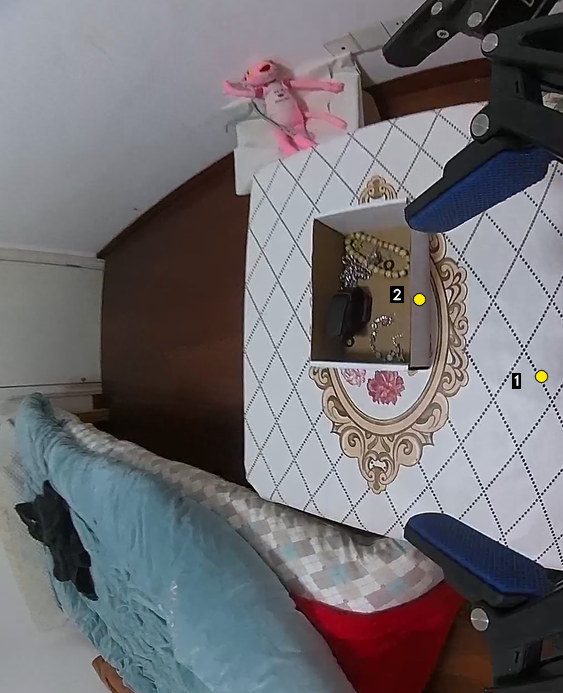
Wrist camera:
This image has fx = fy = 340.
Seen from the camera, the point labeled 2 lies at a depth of 329 mm.
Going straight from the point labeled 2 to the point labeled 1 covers 157 mm.
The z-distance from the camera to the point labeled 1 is 279 mm.
